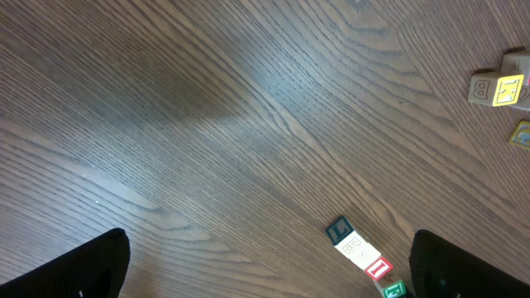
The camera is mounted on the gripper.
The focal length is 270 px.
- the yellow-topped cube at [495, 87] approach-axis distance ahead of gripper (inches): 7.8
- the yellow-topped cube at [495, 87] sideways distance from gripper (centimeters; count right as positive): +23.0
